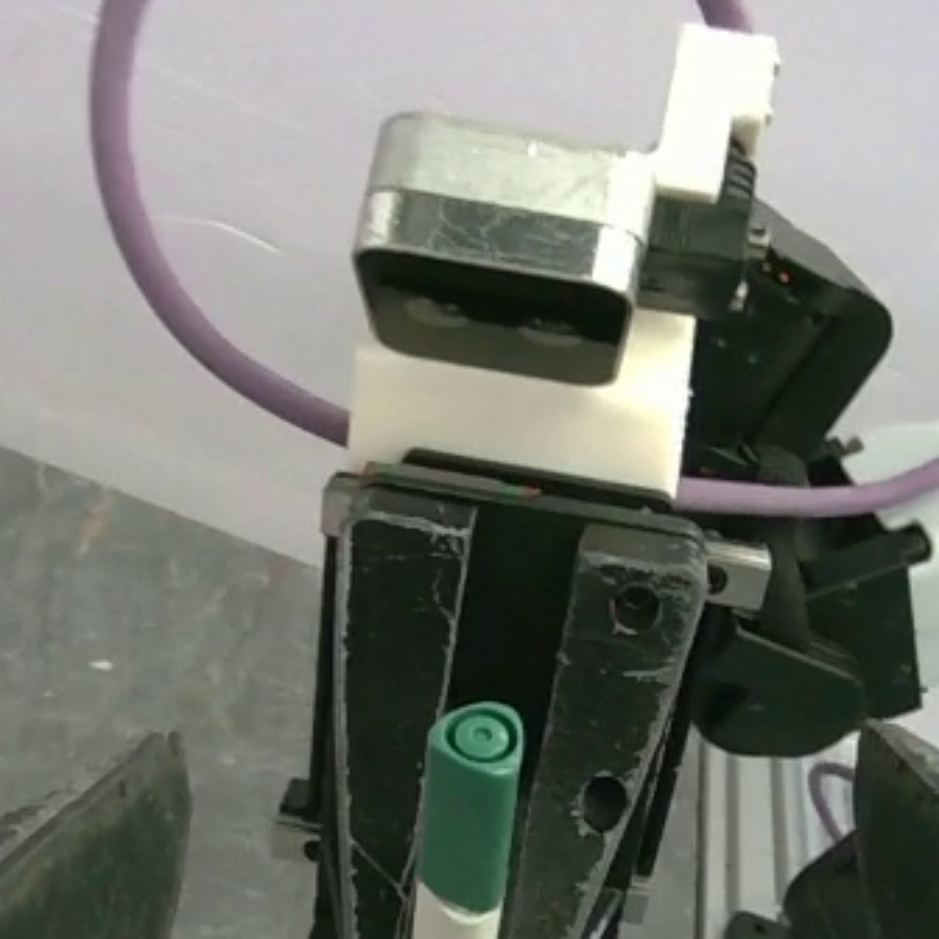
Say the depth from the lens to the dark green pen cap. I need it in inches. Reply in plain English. It's about 6.1 inches away.
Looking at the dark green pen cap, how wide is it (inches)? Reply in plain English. It's about 0.5 inches across.
